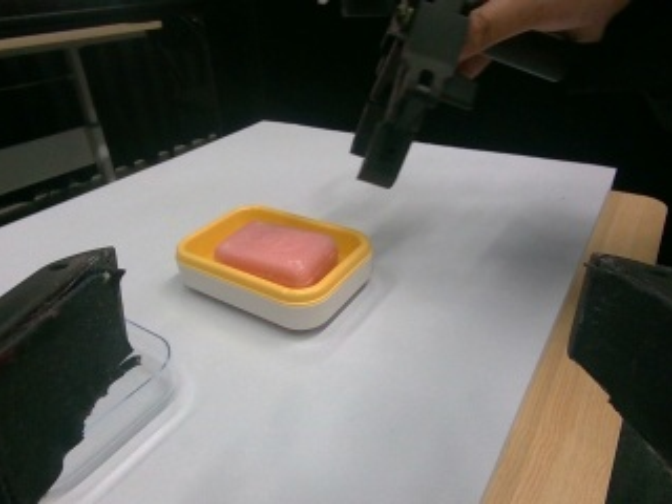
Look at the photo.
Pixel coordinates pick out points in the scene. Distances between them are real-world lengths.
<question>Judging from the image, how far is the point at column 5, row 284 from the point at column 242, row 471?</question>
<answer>~28.1 cm</answer>
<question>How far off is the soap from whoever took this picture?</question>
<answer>~30.8 cm</answer>
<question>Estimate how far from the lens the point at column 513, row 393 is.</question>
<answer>~25.3 cm</answer>
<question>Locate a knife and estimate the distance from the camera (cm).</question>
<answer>I can't see the knife here.</answer>
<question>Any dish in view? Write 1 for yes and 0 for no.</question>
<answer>1</answer>
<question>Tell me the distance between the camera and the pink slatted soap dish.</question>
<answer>I don't see any pink slatted soap dish in this image.</answer>
